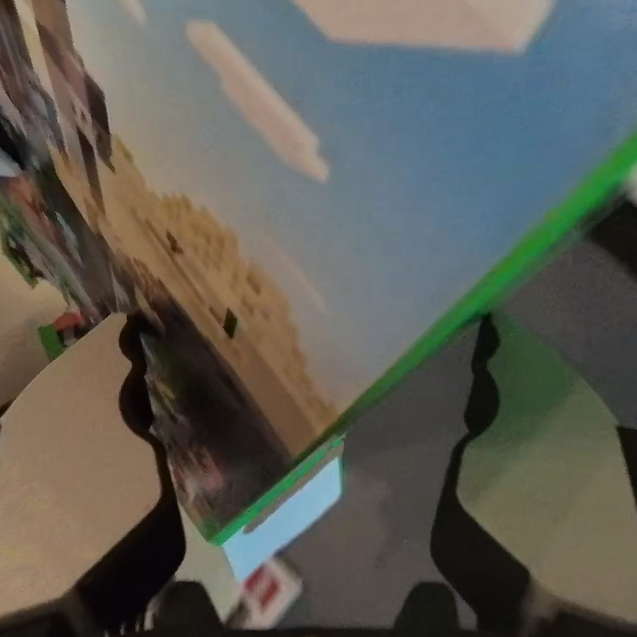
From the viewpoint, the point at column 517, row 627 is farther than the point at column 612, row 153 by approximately 23 millimeters.
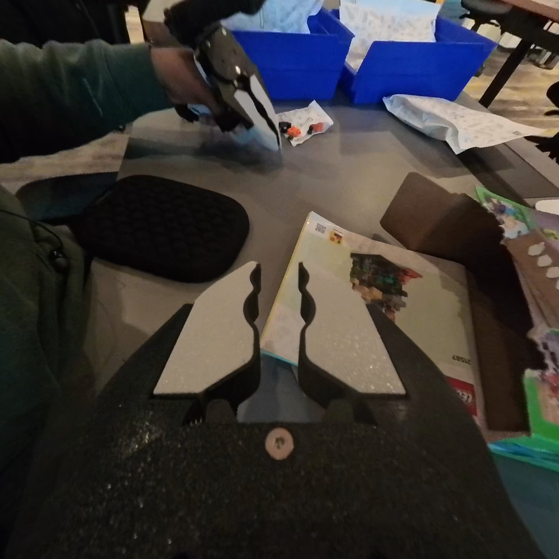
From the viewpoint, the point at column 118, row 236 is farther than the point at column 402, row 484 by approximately 204 millimeters.
